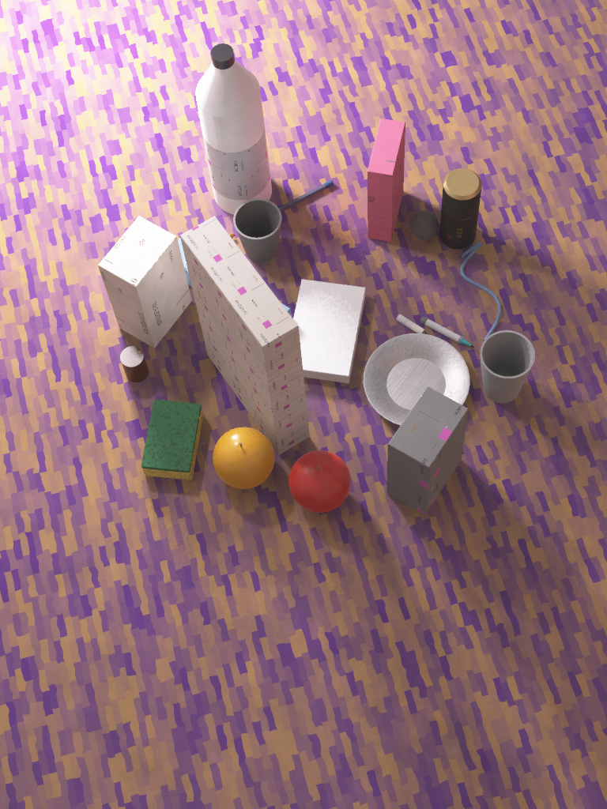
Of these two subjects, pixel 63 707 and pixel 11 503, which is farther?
pixel 11 503

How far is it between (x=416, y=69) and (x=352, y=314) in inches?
18.41

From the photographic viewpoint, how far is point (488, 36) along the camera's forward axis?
2165mm

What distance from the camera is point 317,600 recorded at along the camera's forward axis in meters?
1.768

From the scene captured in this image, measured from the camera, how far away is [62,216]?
2051 mm

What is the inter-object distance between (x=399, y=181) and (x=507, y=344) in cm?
29.9

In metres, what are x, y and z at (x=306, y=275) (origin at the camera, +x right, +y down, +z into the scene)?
(0.004, -0.188, 1.986)

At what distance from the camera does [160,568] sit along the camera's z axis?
1.797 metres

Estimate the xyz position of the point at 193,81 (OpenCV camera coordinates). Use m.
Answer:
(-0.174, -0.509, 2.153)

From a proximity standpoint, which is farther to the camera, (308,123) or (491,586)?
(308,123)

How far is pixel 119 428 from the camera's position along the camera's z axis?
6.202 ft

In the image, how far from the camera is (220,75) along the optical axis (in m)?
1.794

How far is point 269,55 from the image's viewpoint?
7.117 feet

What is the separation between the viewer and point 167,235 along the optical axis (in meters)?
1.825

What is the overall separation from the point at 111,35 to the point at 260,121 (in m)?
0.457

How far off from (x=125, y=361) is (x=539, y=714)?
0.724 metres

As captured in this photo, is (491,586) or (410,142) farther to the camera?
(410,142)
